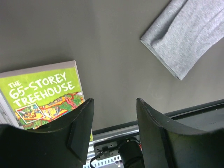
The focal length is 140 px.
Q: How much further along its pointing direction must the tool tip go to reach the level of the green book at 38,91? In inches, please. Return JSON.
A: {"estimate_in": 2.6}
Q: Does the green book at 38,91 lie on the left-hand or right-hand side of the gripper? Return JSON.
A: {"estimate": "left"}
